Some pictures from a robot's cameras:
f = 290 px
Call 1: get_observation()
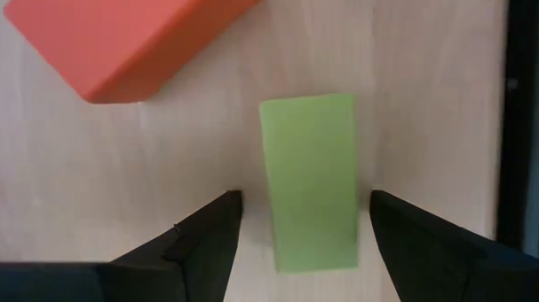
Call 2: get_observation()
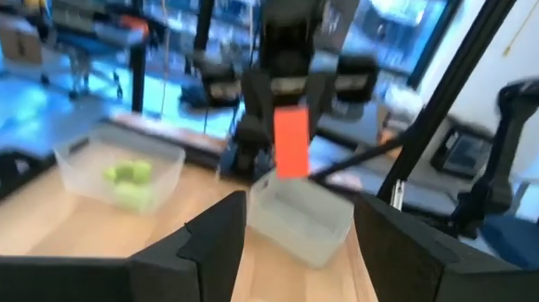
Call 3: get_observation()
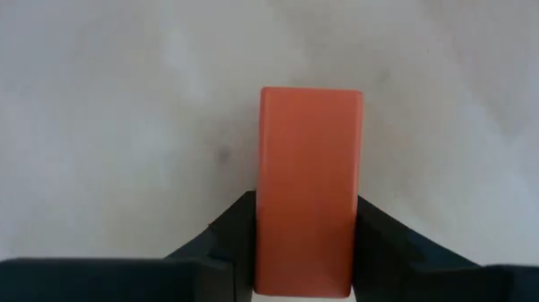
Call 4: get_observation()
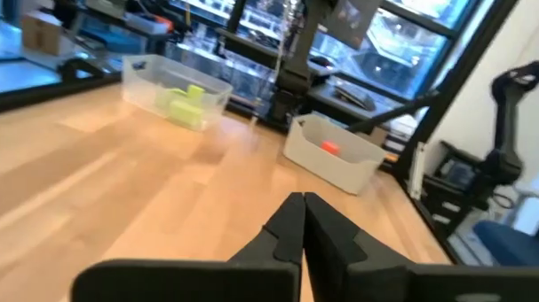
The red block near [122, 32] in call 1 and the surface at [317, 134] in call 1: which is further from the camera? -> the surface at [317, 134] in call 1
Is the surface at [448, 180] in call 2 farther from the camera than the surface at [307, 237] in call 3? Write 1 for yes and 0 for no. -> 1
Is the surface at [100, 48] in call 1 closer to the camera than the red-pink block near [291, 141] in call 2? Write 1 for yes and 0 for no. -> 1
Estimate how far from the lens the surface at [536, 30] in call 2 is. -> approx. 2.413 meters
